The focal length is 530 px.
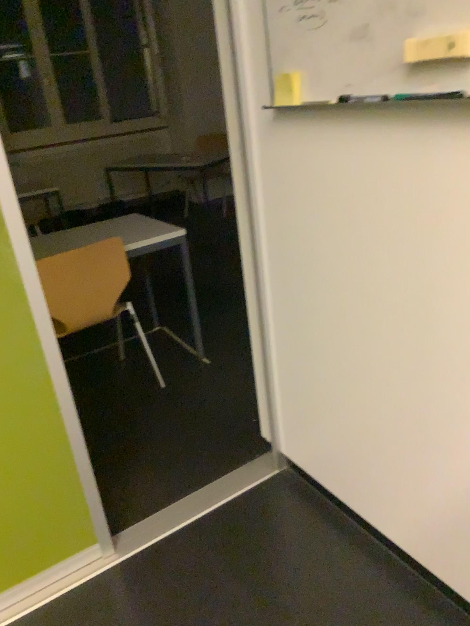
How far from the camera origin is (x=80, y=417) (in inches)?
97.9

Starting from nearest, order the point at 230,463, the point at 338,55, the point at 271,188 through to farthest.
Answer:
the point at 338,55
the point at 271,188
the point at 230,463

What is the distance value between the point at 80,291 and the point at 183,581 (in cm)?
123

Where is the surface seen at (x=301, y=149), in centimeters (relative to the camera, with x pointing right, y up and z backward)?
(17, 42, -136)

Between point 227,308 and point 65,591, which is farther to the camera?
point 227,308

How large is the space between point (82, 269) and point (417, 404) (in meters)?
1.53

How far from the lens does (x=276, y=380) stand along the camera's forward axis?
6.04 ft

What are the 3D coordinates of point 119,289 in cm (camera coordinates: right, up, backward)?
(-54, 11, -246)

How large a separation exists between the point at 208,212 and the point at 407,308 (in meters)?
3.83

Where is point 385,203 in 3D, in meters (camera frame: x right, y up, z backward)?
(0.33, 0.24, -1.17)

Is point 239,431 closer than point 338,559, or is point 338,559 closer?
point 338,559

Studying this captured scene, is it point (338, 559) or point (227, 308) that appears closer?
point (338, 559)

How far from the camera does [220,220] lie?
479 cm

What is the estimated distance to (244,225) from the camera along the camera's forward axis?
167 cm

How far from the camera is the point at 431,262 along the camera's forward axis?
1108 millimetres

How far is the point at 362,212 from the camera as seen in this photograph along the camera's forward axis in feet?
4.06

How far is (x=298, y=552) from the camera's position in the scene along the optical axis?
5.43 feet

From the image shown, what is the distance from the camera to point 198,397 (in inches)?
99.4

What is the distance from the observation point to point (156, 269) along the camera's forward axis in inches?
148

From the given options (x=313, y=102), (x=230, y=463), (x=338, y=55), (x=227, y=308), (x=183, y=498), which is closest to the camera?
(x=338, y=55)

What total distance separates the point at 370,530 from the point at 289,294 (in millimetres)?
793

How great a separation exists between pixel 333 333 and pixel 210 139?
363 cm

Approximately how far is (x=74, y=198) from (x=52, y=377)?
120 inches
